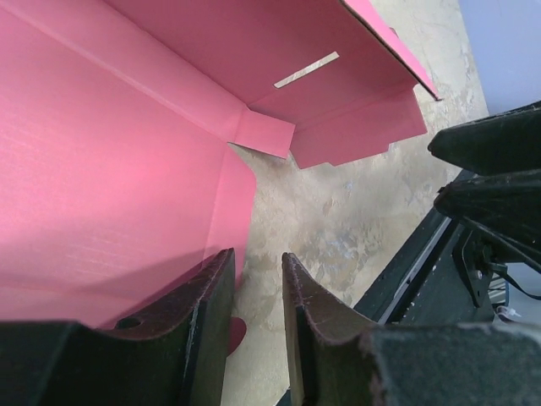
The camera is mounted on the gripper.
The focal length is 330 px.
Judging by depth only, is the spot at (133, 233) nearer to the viewer than the spot at (511, 139)?
yes
Between the spot at (511, 139) and the spot at (211, 304), what's the distance (cm)?
They're about 15.9 centimeters apart.
How far does the camera sit from the spot at (149, 314) (cm)?
Looks like 7.9 centimeters.
Which of the two, the spot at (130, 133) or the spot at (13, 191), is further from the camera?
I think the spot at (130, 133).
Distance of the spot at (211, 304) from the lens (cm)?
9.0 centimeters, roughly.
What is the depth value of the spot at (123, 260) (cm)?
It's about 12.5 centimeters away.
